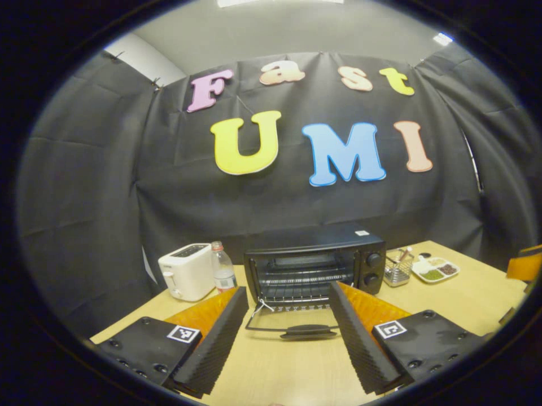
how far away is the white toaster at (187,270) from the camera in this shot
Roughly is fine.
0.48 m
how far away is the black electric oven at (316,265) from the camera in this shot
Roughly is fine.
0.60 m
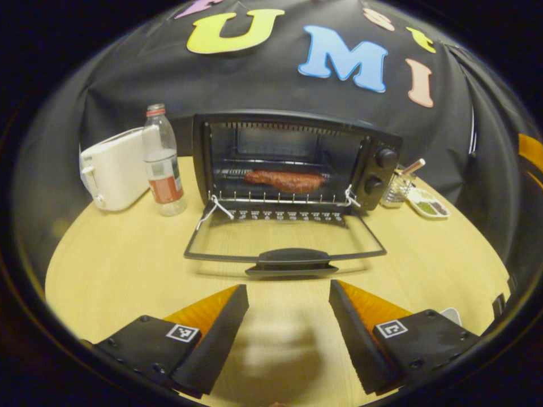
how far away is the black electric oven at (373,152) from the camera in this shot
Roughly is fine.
0.27 m
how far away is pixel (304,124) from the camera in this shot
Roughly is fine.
0.24 m
